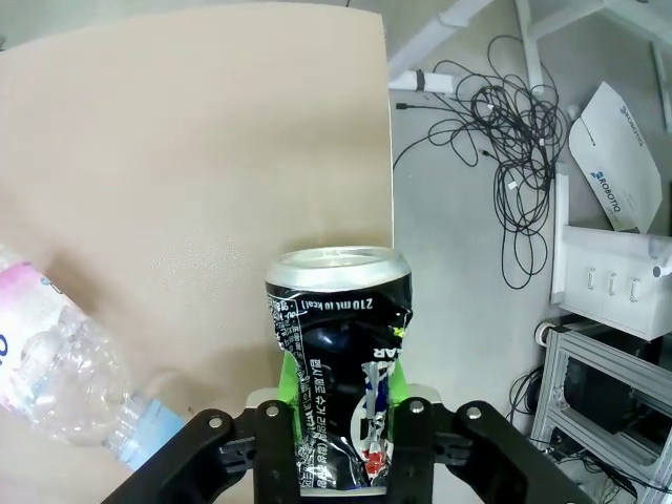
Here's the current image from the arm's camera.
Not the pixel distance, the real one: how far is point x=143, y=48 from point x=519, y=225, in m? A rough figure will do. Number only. 1.24
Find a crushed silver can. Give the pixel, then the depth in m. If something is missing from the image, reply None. x=336, y=348, 0.10 metres
